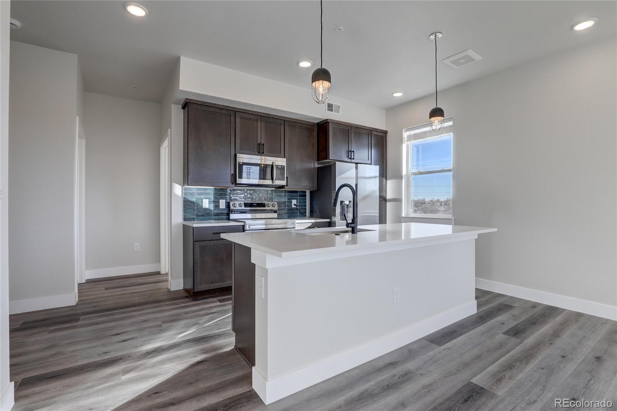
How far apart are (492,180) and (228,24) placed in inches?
139

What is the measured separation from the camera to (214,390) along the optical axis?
1771 mm

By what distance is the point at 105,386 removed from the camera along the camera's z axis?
1.83 m

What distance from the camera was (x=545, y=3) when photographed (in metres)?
2.45

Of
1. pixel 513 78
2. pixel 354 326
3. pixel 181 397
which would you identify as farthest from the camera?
pixel 513 78

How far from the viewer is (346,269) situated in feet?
6.53

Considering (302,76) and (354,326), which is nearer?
(354,326)

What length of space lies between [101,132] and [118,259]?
77.1 inches

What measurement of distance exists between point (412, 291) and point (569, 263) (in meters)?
2.08

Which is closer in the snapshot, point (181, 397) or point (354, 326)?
point (181, 397)

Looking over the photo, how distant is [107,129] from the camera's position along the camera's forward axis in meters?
4.56

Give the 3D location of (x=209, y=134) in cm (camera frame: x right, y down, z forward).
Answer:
(-124, -89, 374)

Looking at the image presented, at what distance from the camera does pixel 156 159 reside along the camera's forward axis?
16.2 ft

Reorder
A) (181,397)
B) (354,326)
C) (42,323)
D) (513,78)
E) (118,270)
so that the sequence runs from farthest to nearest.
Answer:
(118,270)
(513,78)
(42,323)
(354,326)
(181,397)

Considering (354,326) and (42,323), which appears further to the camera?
(42,323)

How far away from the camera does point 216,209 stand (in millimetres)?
4230

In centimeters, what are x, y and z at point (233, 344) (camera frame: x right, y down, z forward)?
(-59, 109, 235)

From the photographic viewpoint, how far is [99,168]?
453 cm

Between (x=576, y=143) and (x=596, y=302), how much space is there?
1.63m

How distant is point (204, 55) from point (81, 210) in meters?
2.73

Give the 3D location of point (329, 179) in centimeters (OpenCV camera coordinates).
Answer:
(32, -40, 458)

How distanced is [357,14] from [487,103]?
228cm

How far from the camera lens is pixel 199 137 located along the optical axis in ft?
12.1
